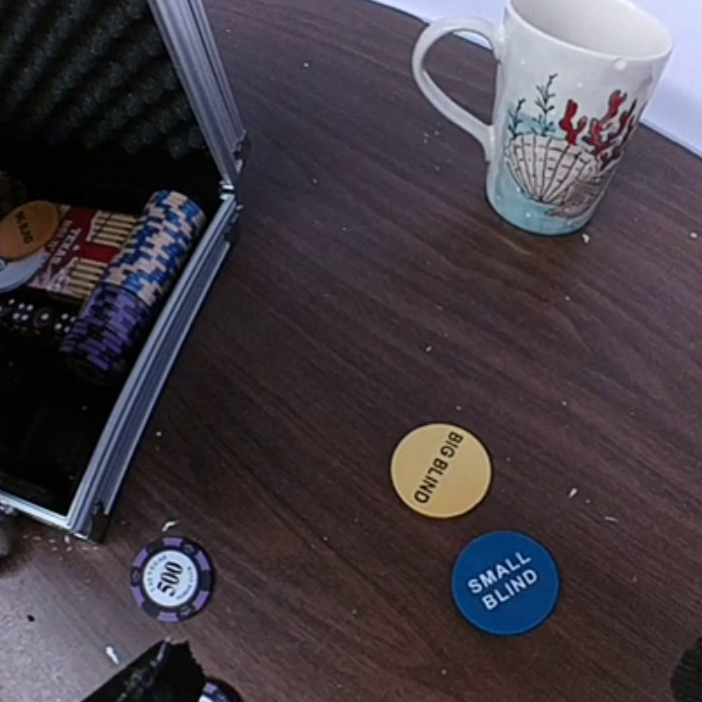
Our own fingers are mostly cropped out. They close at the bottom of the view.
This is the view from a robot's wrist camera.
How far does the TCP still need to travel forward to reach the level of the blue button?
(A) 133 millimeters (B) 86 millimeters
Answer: (A) 133 millimeters
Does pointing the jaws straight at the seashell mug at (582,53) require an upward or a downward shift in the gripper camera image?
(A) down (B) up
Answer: (B) up
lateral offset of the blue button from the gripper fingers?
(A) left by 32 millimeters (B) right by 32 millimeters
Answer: (B) right by 32 millimeters
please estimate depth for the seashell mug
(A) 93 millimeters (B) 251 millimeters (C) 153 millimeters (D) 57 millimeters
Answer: (B) 251 millimeters
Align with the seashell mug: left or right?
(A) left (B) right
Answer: (B) right
